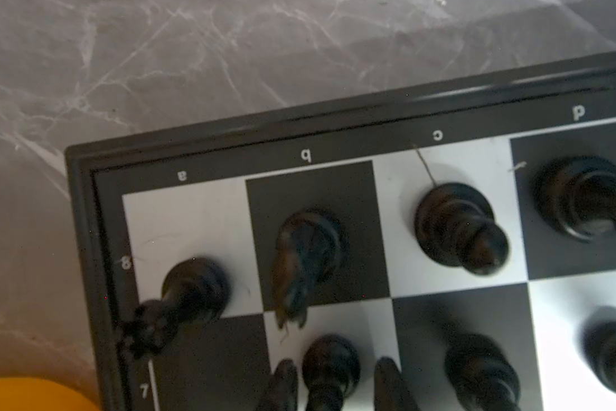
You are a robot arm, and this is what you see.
> If a strip of tape covers one side edge of the picture far enough to hide the rook but not the black pawn, which edge is it on: left or right?
left
> If the rook and the black pawn were packed in a box in reverse order from how the photo shows them, which side would the rook be on, left or right?
right
> Were the photo printed and hung upside down on a wall, which of the black pawn or the rook would be seen nearer the ceiling?
the black pawn
